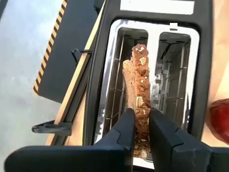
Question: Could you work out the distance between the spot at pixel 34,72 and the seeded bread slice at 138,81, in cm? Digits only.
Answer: 130.0

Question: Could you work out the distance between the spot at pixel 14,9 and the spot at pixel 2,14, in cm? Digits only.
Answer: 11.1

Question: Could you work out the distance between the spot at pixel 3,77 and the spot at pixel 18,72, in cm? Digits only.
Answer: 13.1

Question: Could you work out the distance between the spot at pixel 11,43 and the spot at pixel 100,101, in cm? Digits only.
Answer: 141.1

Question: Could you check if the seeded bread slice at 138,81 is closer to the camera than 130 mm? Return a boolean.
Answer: True

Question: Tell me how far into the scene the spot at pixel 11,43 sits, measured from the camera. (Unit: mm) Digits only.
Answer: 1268

